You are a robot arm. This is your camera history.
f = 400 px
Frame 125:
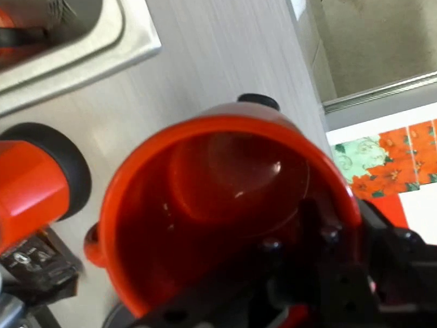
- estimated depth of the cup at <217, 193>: 0.210 m
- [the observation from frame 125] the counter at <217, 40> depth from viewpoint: 0.346 m
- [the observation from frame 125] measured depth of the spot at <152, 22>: 0.356 m
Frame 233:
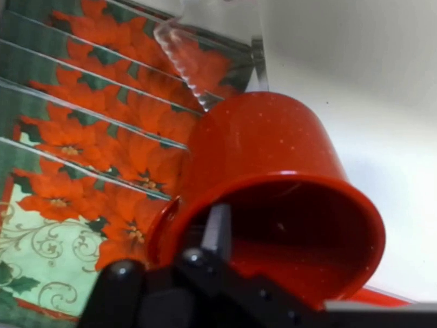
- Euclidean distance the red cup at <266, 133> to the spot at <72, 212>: 0.144 m
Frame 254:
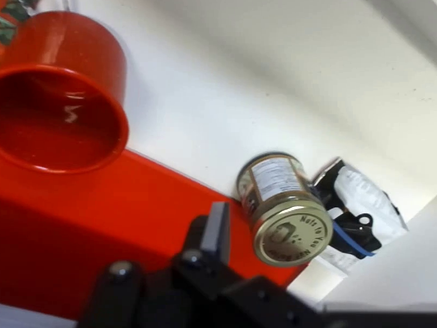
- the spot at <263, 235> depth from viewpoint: 0.343 m
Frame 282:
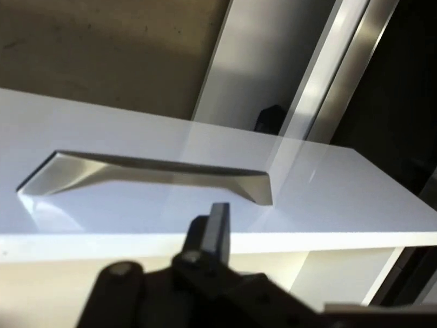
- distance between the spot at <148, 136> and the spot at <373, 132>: 0.378 m
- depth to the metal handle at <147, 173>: 0.270 m
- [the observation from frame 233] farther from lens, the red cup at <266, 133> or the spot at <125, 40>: The spot at <125, 40>
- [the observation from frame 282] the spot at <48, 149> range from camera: 0.282 m
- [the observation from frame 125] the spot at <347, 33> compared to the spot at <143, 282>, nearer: The spot at <143, 282>
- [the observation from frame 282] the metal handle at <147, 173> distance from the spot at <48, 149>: 0.070 m
